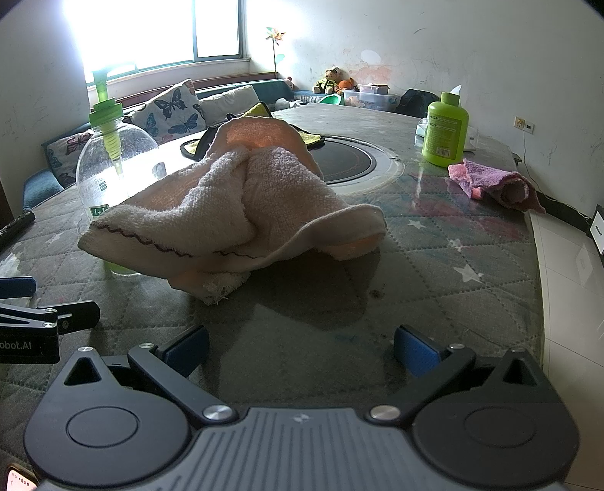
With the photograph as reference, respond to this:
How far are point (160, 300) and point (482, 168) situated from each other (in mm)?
397

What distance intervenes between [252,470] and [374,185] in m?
0.332

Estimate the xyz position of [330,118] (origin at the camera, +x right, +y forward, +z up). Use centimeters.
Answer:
(7.7, 71.5, 34.4)

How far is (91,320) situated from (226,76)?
307.2 centimetres

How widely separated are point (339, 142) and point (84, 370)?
51.3 centimetres

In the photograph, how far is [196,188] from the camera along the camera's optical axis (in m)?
0.163

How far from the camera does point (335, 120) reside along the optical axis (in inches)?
27.19

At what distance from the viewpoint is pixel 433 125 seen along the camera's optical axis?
37.5 cm

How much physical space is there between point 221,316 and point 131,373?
0.094 metres

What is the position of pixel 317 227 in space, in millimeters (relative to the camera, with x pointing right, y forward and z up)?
(9, 163, 10)

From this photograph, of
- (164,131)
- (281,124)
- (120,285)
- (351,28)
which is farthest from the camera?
(351,28)

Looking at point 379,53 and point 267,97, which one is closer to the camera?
point 379,53

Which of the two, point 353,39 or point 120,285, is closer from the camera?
point 120,285

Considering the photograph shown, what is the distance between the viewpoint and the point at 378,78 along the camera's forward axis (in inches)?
86.85

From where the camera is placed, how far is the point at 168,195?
0.587ft

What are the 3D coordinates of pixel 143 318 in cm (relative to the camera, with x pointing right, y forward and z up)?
(-10.6, 16.4, -4.8)

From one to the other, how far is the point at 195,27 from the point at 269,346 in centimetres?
342.9

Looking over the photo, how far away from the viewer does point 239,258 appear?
0.180 meters

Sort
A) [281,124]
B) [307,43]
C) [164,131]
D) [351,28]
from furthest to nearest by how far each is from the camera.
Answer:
[307,43] → [351,28] → [164,131] → [281,124]

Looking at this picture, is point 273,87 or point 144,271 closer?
point 144,271

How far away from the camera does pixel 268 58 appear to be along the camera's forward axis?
2727 millimetres

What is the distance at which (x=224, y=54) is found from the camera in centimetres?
272.7

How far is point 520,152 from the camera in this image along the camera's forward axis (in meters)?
1.723
